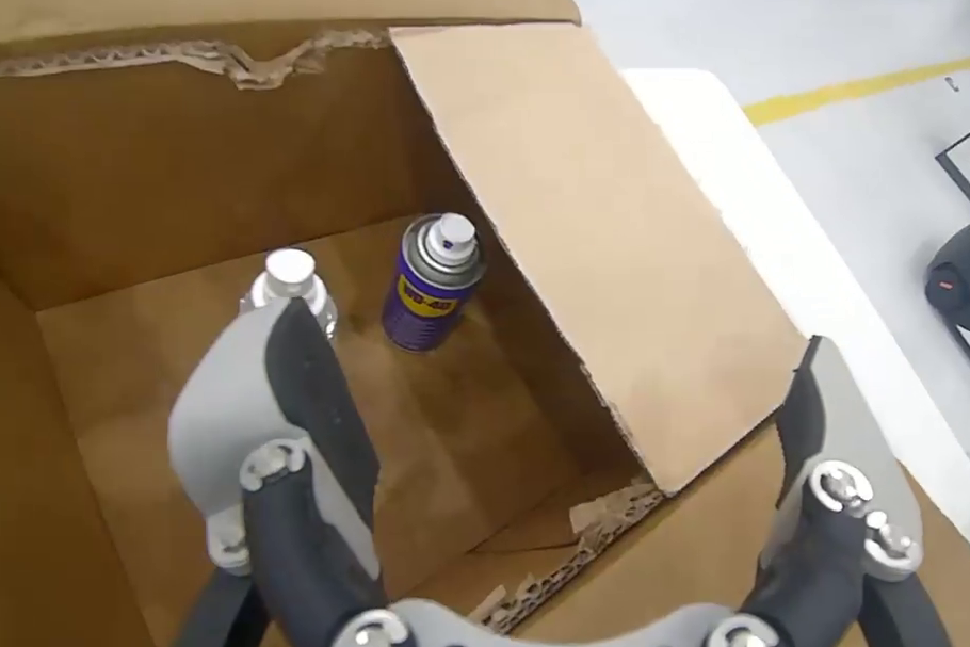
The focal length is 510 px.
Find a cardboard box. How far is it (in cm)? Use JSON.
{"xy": [167, 34], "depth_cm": 18.1}
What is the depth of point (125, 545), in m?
0.227
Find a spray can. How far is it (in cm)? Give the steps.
Location: (438, 277)
Edge pixels: (396, 272), (472, 292)
Size in the image = sqrt((472 - 396)**2 + (292 - 272)**2) = 79 px
Actual size ~ 4.1 cm
Distance = focal length * actual size / size in the image = 510 * 4.1 / 79 = 26.5 cm
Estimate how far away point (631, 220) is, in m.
0.241
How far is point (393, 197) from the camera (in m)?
0.332
